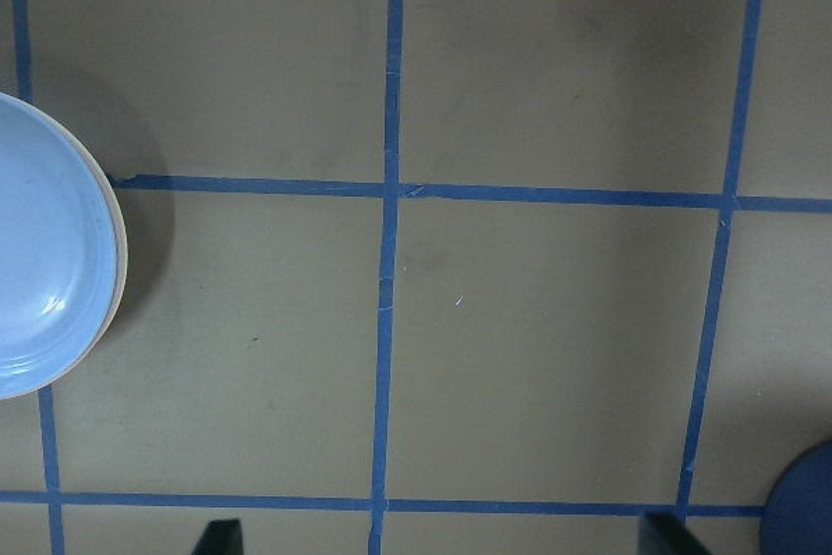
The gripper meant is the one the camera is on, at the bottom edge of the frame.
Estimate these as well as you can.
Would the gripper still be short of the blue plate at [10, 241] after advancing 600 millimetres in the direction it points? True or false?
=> False
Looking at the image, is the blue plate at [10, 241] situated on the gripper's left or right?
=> Left
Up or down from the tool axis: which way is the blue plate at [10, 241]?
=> Up
